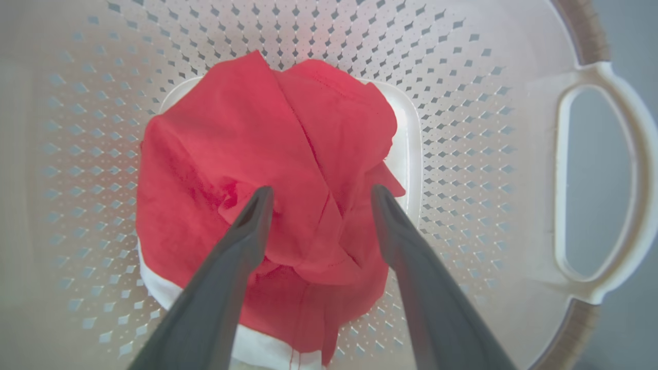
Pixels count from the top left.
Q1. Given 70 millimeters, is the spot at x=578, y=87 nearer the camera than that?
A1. no

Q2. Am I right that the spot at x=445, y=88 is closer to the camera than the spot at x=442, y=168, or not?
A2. yes

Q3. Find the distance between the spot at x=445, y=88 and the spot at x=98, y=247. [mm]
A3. My estimate is 279 millimeters.

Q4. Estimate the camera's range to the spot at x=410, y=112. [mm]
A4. I'd estimate 258 millimeters.

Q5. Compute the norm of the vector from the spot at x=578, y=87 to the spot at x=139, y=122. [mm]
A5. They're about 285 millimeters apart.

